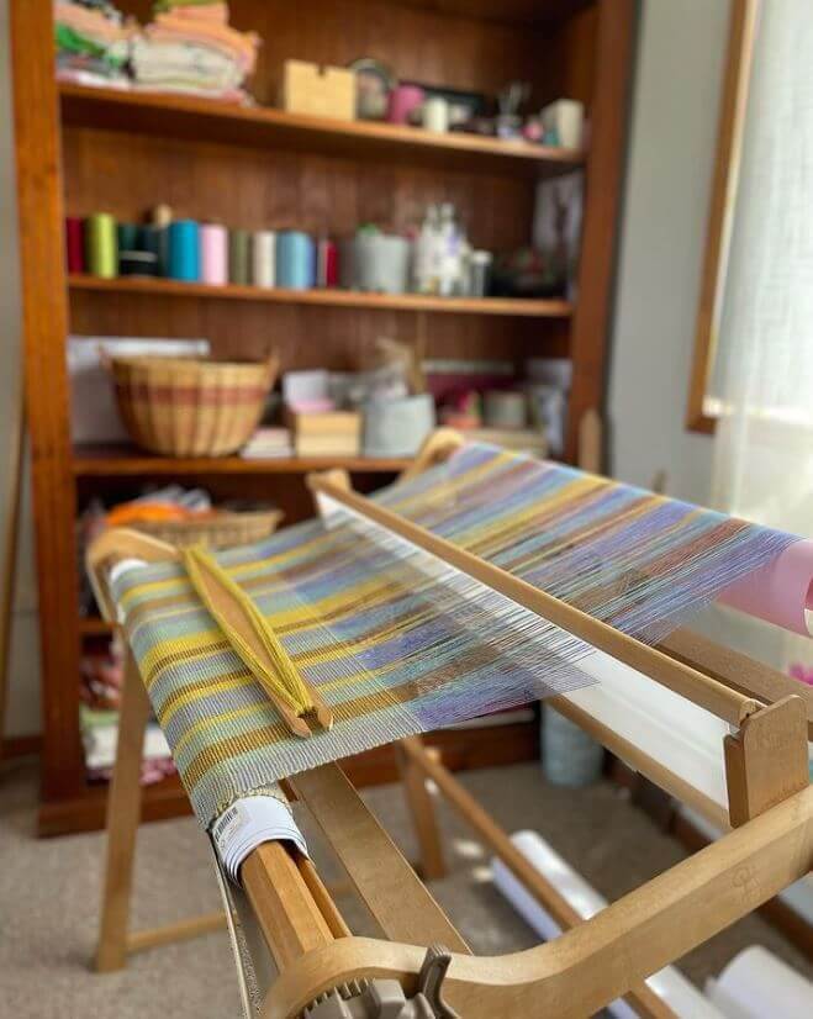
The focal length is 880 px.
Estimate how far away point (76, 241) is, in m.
1.820
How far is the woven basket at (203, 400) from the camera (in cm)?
179.2
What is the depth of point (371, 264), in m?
1.981
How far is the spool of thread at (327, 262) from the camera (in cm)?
200.2
